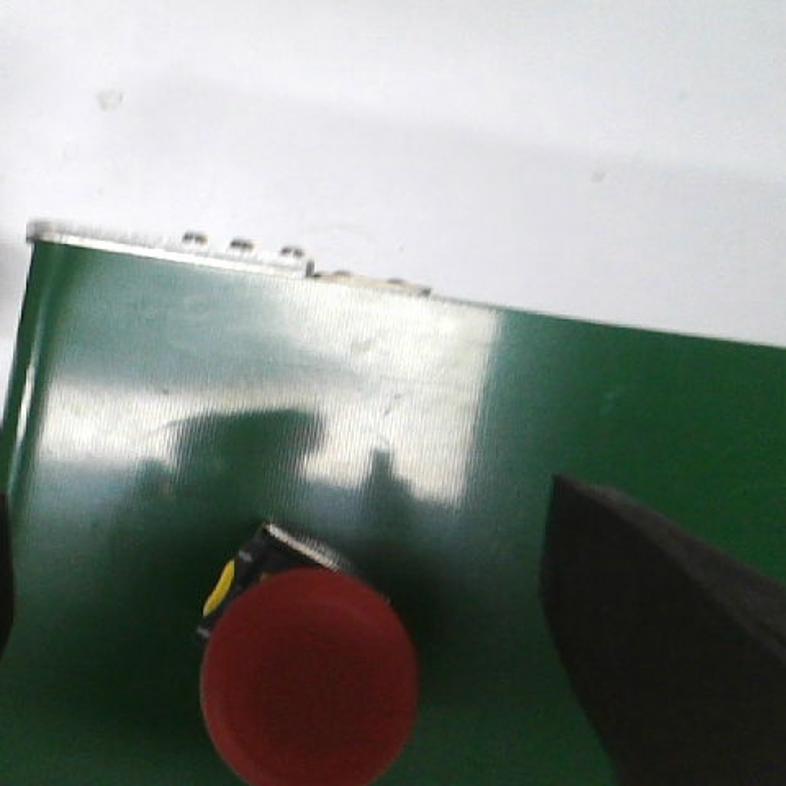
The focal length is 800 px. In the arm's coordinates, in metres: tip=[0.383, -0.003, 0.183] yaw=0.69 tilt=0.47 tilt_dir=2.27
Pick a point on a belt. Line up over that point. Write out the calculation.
Belt: at (408, 426)
Spot straight below the gripper: (264, 526)
Gap right in the picture ≈ 0.039 m
Gap up in the picture ≈ 0.028 m
Picture right, in the arm's axes = (cos(yaw), sin(yaw)) = (cos(0.69), sin(0.69)) = (0.771, 0.637)
Picture up, in the arm's axes = (-sin(yaw), cos(yaw)) = (-0.637, 0.771)
Move = gap right · picture right + gap up · picture up = 0.039 · (0.771, 0.637) + 0.028 · (-0.637, 0.771) = (0.012, 0.046) m
Goal = tip + move = (0.383, -0.003) + (0.012, 0.046) = (0.395, 0.043) m
Distance to move = √(0.012² + 0.046²) = 0.048 m
Lined up already (within 0.02 m)? 0.048 ≥ 0.02, so no
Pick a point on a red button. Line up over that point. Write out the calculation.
Red button: at (310, 675)
Spot straight below the gripper: (264, 526)
Gap right in the picture ≈ 0.008 m
Gap up in the picture ≈ -0.020 m
Picture right, in the arm's axes = (cos(yaw), sin(yaw)) = (cos(0.69), sin(0.69)) = (0.771, 0.637)
Picture up, in the arm's axes = (-sin(yaw), cos(yaw)) = (-0.637, 0.771)
Move = gap right · picture right + gap up · picture up = 0.008 · (0.771, 0.637) + (-0.020) · (-0.637, 0.771) = (0.019, -0.010) m
Goal = tip + move = (0.383, -0.003) + (0.019, -0.010) = (0.402, -0.013) m
Distance to move = √(0.019² + (-0.010)²) = 0.021 m
Lined up already (within 0.02 m)? 0.021 ≥ 0.02, so no
